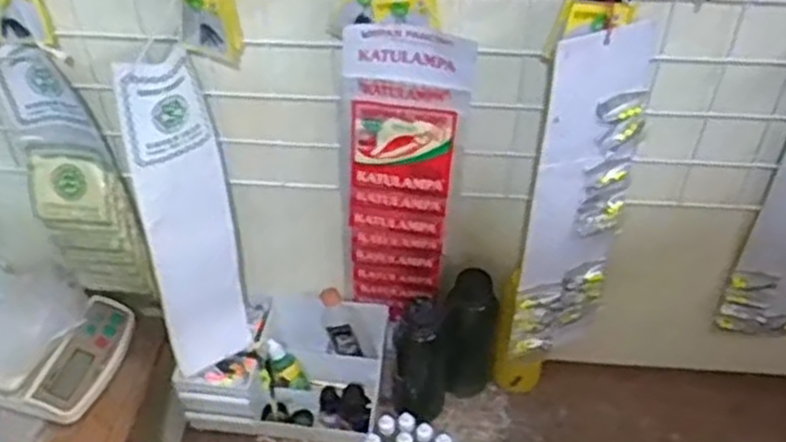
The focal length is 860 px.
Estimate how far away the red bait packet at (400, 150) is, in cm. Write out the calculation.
Edge pixels: (404, 23), (395, 311)
Real size ≈ 29.3 cm
Size in the image = √((404 − 395)² + (311 − 23)²) = 288 px
Distance from the camera = focal length × real size / size in the image = 860 × 29.3 / 288 = 87.5 cm
